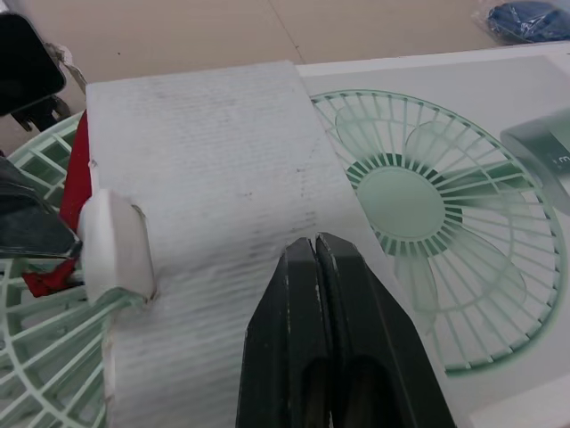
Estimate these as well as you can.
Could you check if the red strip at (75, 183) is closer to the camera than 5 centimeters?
No.
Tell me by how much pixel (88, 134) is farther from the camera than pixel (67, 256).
2.8 centimeters.
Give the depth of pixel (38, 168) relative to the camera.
11.8 centimeters.
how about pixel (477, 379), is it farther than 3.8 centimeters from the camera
Yes.
